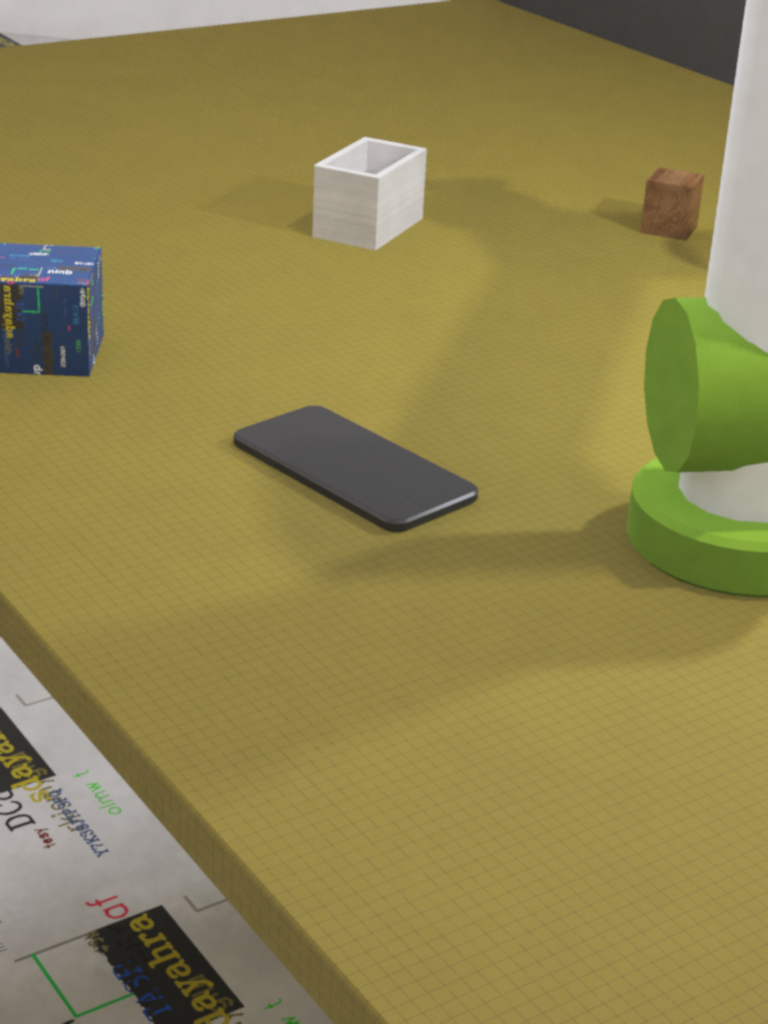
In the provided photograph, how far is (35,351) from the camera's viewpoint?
1218mm

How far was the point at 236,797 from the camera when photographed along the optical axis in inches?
32.70

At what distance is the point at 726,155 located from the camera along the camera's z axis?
0.957 meters

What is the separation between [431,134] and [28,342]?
66.2 cm

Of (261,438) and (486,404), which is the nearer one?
(261,438)

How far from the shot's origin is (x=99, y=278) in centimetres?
125.5

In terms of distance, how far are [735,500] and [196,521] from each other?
12.06 inches

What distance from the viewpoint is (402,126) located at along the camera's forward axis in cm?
177.9

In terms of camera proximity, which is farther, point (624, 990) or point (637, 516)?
point (637, 516)

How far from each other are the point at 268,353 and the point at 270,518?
0.791 ft

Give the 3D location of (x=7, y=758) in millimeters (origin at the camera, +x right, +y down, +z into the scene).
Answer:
(-382, 250, 1858)

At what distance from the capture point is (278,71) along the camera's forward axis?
1.936 metres

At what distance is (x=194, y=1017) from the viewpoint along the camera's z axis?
154.9 cm

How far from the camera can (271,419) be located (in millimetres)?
1164

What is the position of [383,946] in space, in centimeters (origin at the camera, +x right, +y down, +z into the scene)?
(0.0, 17.8, 74.8)

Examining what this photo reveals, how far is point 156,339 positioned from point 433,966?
0.654 meters
